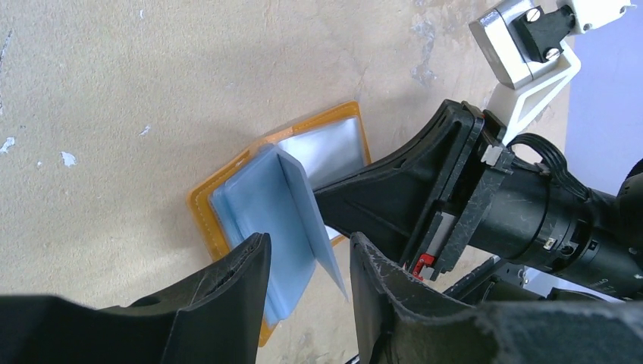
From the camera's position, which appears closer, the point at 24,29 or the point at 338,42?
the point at 24,29

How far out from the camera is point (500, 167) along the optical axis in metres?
0.16

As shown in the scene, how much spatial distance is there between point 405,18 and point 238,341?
273 mm

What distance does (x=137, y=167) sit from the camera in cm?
17.5

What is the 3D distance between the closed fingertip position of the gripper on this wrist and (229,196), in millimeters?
65

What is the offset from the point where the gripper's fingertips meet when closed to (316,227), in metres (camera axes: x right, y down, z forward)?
(0.001, 0.002, 0.060)

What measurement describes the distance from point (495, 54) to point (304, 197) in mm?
127

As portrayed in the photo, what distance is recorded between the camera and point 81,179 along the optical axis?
161mm

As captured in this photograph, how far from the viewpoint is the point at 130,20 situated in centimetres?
16.2

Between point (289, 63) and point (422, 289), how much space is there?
0.585 ft

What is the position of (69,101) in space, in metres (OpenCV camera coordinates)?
(-0.122, -0.040, 0.153)

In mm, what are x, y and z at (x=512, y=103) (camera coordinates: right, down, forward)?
(93, -41, 161)

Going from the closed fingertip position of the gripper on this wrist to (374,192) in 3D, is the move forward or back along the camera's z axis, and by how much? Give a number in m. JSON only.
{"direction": "forward", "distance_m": 0.052}

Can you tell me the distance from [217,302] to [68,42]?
6.04 inches

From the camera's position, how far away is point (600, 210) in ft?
0.57

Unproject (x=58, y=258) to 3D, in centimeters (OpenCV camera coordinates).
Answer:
(-13.4, 3.7, 16.1)

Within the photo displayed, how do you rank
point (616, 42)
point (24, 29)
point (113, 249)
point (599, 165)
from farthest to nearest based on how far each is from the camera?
point (599, 165), point (616, 42), point (113, 249), point (24, 29)

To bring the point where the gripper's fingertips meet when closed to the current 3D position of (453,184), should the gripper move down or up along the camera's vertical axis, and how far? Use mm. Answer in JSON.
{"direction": "up", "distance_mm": 25}

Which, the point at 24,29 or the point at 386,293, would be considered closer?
the point at 386,293

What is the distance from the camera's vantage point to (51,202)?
156mm

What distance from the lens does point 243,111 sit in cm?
20.4

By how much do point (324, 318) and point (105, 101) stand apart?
222mm

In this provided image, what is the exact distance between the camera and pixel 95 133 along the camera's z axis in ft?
0.53

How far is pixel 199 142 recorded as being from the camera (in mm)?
192

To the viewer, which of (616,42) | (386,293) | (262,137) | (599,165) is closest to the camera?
(386,293)

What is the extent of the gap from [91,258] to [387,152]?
223 millimetres

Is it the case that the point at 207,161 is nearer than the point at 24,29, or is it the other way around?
the point at 24,29
